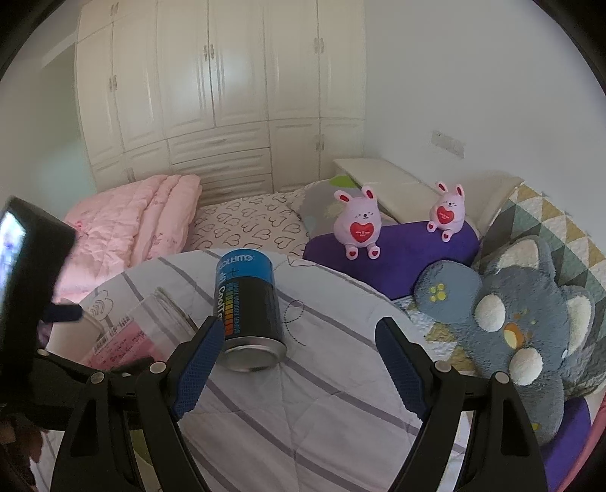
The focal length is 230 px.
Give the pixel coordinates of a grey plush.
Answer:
[523,326]

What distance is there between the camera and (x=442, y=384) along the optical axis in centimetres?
6.0

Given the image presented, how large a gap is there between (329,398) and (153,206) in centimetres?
110.0

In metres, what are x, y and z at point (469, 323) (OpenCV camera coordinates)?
(0.451, 0.167, 0.476)

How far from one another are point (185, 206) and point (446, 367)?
115.0 cm

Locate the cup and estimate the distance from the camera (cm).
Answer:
[152,326], 17.0 cm

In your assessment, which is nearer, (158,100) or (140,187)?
(140,187)

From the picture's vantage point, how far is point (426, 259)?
0.578 metres

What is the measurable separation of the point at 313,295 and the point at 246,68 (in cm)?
172.4

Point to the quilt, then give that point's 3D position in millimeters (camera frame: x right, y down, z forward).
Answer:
(322, 397), at (21, 119, 175)

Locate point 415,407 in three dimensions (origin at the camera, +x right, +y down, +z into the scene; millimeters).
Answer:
(41, 52, 62)

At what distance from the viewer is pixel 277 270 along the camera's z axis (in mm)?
299

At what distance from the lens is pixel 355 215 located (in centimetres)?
50.4

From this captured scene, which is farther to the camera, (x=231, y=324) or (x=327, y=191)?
(x=327, y=191)

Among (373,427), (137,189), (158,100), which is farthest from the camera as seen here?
(158,100)

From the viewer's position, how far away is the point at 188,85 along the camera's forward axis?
3.875 feet

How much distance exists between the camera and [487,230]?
56.7 cm

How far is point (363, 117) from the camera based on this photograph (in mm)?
1594

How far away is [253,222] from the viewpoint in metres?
1.208

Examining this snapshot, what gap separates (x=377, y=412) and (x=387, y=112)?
1699mm
